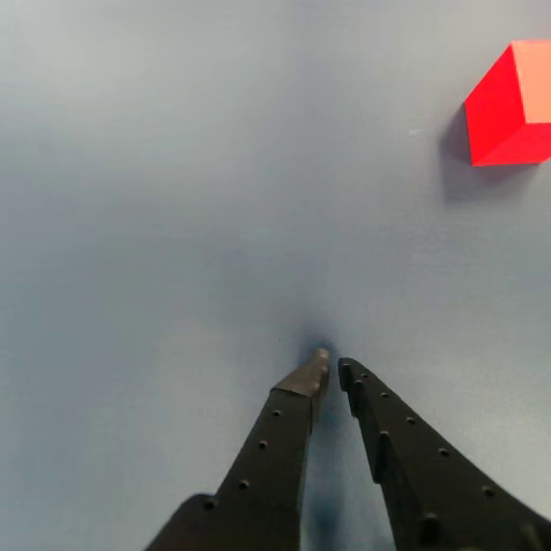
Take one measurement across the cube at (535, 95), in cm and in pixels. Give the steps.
Actual size ≈ 4.4 cm
Edge pixels: (529, 41), (544, 159)
Size in pixels = √((544 - 529)² + (159 - 41)²) = 119 px
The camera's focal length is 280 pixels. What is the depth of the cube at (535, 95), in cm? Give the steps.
Distance from the camera = focal length · actual size / size in pixels = 280 · 4.4 / 119 = 10.4 cm
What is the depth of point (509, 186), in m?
0.123
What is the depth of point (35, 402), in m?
0.126
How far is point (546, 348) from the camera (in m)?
0.116
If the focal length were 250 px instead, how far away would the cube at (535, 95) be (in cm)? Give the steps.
Distance from the camera = focal length · actual size / size in pixels = 250 · 4.4 / 119 = 9.2 cm
